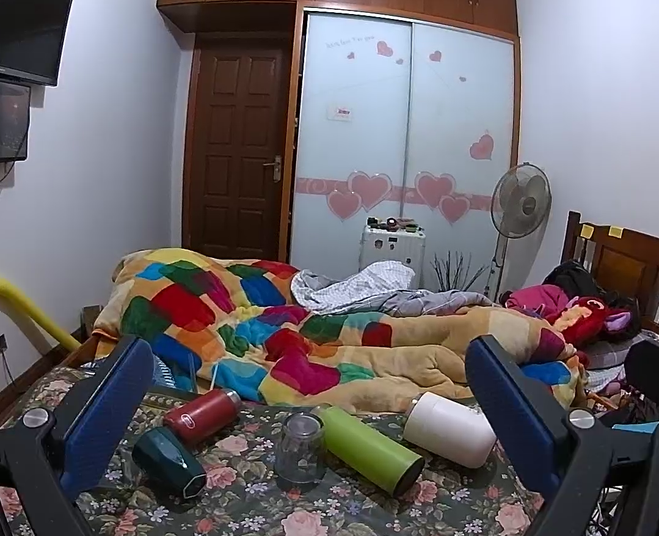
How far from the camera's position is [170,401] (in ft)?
2.281

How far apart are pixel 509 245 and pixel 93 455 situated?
2.666 m

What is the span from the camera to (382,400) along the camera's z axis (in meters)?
0.777

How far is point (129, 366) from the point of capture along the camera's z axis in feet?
0.308

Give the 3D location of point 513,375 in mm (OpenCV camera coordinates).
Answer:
(50, 30, 90)

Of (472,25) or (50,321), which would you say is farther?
(472,25)

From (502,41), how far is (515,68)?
20.8 centimetres

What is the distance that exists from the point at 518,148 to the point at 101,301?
281.2 centimetres

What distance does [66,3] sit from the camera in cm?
96.4

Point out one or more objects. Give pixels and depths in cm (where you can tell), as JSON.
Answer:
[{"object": "lime green flask", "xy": [367, 448], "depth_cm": 45.4}, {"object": "dark green cup", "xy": [170, 459], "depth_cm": 39.0}, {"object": "red flask", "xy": [202, 410], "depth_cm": 49.9}, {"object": "fan", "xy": [521, 202], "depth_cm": 182.7}, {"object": "clear glass jar", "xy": [301, 448]}, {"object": "colourful patchwork quilt", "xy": [309, 327], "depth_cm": 106.4}]

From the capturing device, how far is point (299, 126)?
2225 millimetres

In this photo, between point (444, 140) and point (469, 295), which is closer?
point (469, 295)

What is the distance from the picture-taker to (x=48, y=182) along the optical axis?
1.275 metres

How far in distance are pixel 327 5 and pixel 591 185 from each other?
187.8 centimetres

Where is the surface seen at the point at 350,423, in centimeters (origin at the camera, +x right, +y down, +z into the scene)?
(3.1, 21.8, 49.4)

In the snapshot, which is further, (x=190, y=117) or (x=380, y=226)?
(x=190, y=117)

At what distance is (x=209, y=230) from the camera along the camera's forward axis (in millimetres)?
2990

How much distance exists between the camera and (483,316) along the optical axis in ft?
3.045
